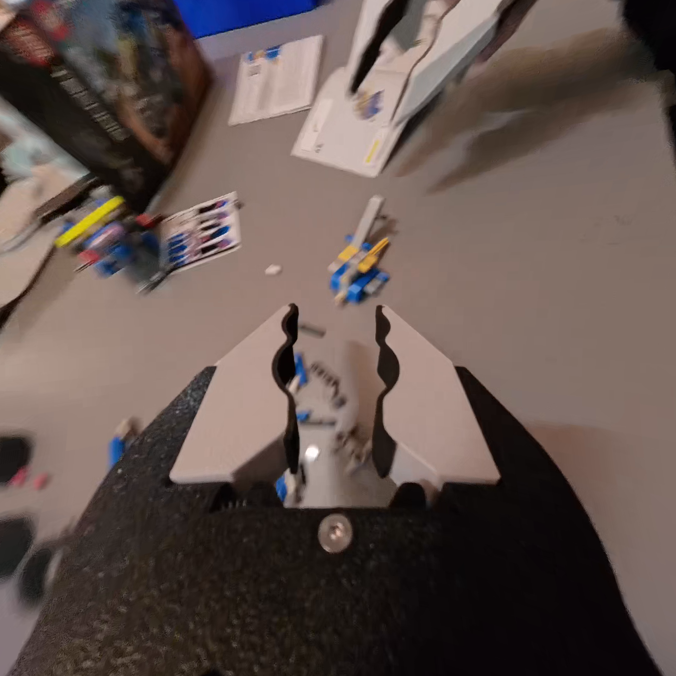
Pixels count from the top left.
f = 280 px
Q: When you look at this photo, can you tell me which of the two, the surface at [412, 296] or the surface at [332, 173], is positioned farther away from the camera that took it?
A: the surface at [332, 173]
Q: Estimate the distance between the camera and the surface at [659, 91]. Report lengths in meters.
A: about 0.218 meters
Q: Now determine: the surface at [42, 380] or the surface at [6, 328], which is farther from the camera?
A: the surface at [6, 328]
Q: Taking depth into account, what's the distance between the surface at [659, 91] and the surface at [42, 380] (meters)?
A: about 0.571 meters
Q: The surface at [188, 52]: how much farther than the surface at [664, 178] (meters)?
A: about 0.156 meters
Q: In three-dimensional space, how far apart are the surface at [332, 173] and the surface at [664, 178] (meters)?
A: about 0.244 meters
